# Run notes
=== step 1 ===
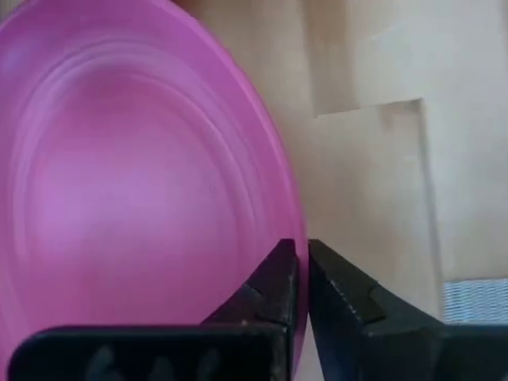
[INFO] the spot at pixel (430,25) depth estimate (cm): 12.5
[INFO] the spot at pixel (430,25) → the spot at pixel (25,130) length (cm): 17.3
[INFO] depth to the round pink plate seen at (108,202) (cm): 14.4
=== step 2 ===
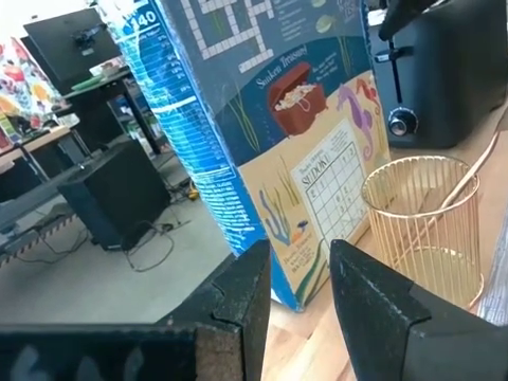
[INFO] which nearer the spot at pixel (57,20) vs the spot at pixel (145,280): spot at pixel (145,280)
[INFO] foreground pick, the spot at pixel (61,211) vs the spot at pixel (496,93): spot at pixel (496,93)
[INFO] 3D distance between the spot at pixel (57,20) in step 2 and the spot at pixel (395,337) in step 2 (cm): 324.4
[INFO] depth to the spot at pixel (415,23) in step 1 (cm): 12.7
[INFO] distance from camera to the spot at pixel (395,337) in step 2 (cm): 6.1
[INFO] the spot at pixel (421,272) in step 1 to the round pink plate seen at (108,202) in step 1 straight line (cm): 12.9
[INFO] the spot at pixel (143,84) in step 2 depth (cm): 22.0
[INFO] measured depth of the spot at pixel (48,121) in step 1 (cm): 15.1
